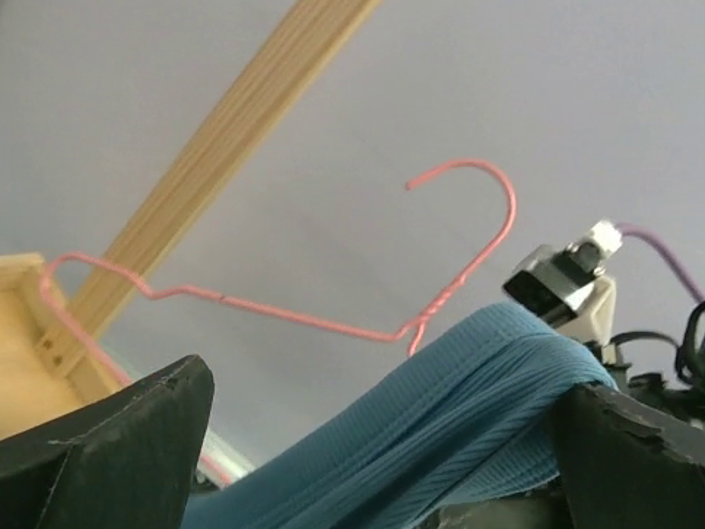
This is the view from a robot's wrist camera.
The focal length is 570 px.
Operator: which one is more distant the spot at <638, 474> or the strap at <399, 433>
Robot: the strap at <399, 433>
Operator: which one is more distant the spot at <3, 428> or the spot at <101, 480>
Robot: the spot at <3, 428>
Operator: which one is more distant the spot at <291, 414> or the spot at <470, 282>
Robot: the spot at <291, 414>
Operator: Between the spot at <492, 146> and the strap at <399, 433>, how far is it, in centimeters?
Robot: about 48.8 cm
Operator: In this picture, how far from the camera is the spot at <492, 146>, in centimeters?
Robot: about 56.9 cm
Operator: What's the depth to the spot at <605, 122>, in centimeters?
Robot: about 53.4 cm
